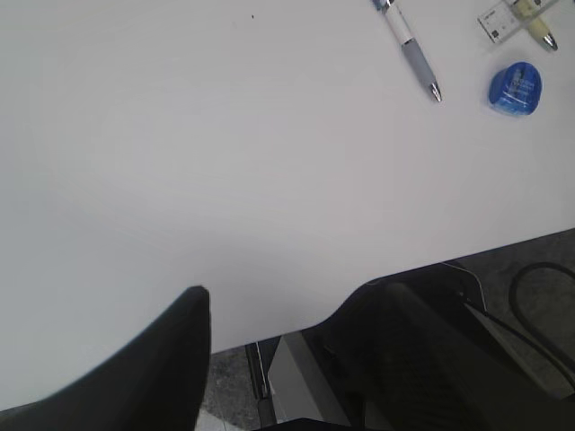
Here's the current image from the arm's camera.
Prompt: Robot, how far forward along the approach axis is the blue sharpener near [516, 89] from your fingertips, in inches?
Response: 10.7

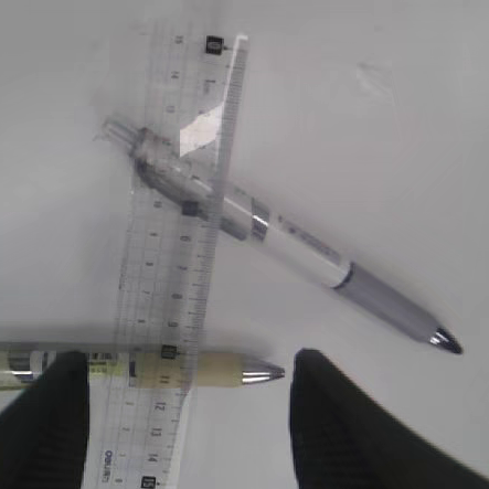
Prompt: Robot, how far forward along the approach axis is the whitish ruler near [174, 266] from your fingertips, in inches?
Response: 2.6

